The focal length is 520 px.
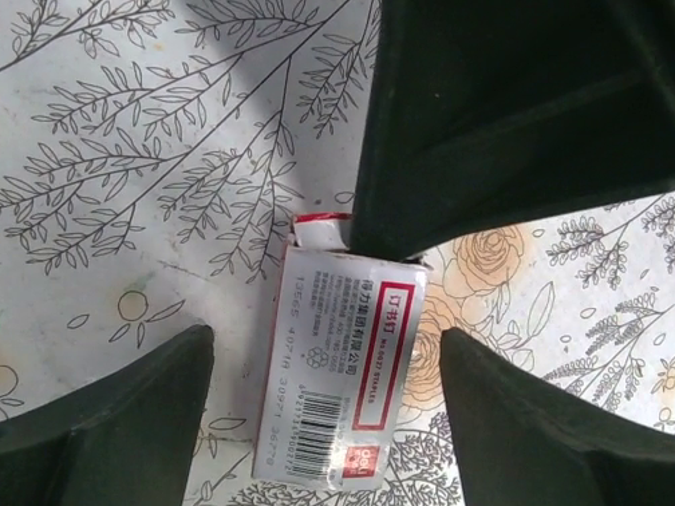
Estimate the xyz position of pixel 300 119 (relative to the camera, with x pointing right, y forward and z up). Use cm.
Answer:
(-1.1, 15.7, 4.0)

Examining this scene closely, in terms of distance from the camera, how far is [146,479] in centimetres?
9.5

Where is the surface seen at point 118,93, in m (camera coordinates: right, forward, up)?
(-0.059, 0.142, 0.043)

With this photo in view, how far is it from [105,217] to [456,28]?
10.2 centimetres

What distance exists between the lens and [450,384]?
13.4cm

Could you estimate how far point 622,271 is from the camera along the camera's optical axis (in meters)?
0.193

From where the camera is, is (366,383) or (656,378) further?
(656,378)

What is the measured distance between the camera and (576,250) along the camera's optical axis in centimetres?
18.7

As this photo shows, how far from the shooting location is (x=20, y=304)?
0.136 meters

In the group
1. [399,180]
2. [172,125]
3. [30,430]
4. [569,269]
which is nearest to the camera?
[30,430]

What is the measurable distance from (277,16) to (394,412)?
11.8 centimetres

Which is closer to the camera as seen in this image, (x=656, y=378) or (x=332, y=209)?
(x=332, y=209)

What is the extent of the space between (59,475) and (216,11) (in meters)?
0.128

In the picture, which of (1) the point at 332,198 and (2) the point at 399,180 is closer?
(2) the point at 399,180

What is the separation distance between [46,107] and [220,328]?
7.5 cm

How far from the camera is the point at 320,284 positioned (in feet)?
0.435

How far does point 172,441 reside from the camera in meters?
0.110

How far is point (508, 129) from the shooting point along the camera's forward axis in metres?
0.099

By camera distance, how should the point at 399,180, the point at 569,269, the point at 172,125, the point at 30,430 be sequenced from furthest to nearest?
the point at 569,269
the point at 172,125
the point at 399,180
the point at 30,430

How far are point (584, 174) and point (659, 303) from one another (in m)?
0.131

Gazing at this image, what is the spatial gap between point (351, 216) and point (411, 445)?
86mm

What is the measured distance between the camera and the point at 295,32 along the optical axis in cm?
15.5

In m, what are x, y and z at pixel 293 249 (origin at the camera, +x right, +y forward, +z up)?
(-0.011, 0.132, 0.001)
